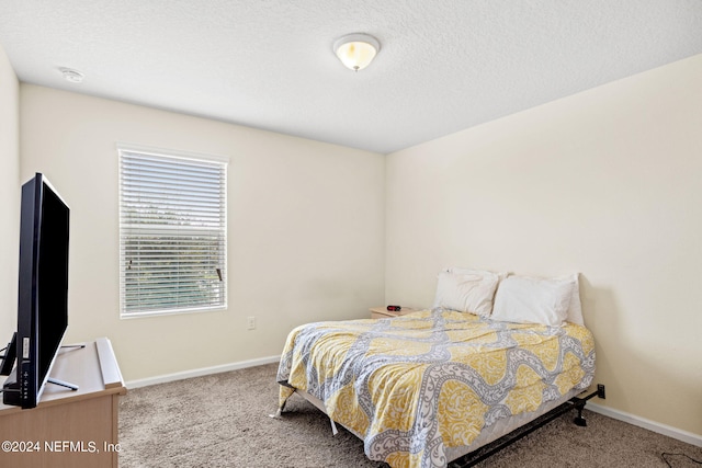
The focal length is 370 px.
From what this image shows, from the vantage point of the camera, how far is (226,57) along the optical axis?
237 centimetres

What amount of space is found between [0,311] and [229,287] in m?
1.70

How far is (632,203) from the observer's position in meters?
2.62

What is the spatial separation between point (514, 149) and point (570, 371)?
1.92 m

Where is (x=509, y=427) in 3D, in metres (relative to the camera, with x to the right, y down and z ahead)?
(0.89, 1.09, 2.07)

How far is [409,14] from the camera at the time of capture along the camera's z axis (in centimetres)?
194

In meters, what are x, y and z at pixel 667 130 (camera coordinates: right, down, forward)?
(2.12, -0.69, 2.46)

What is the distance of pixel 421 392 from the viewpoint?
1.69 m

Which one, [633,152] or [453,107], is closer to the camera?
[633,152]

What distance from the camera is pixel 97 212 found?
301 centimetres

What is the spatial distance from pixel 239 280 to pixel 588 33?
3.34 metres

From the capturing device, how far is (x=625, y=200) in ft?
8.69

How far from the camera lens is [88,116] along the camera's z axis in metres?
2.98

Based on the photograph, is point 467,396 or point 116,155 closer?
point 467,396

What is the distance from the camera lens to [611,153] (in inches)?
107

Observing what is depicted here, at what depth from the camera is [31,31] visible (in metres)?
2.08

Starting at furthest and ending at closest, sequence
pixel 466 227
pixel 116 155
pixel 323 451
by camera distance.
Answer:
pixel 466 227 → pixel 116 155 → pixel 323 451

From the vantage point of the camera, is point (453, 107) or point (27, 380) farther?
point (453, 107)

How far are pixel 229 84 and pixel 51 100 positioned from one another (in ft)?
4.61

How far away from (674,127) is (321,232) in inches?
124

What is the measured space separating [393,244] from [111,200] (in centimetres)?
303

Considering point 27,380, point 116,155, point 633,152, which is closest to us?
point 27,380

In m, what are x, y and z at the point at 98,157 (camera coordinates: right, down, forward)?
(-2.08, -0.63, 3.02)
